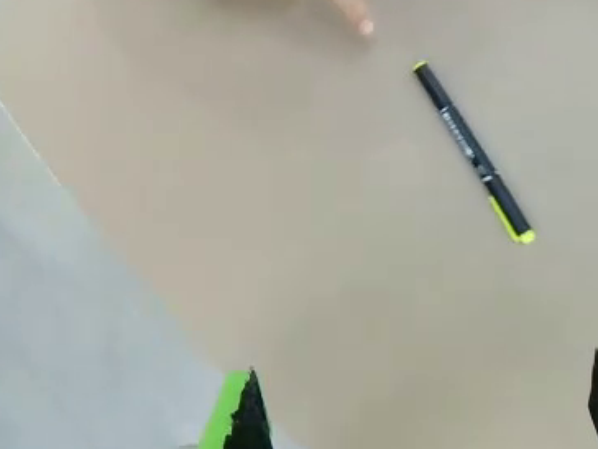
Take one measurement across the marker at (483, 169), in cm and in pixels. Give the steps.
Real span ≈ 13.5 cm
Endpoints: (419, 62), (527, 243)
Span in the image = √((527 − 419)² + (243 − 62)²) = 211 px
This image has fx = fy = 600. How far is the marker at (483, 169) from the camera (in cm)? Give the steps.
Distance = focal length × real span / span in the image = 600 × 13.5 / 211 = 38.4 cm
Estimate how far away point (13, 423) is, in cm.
134.1
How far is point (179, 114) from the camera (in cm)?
39.7
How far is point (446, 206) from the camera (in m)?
0.383
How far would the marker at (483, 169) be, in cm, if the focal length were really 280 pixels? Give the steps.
Distance = focal length × real span / span in the image = 280 × 13.5 / 211 = 17.9 cm
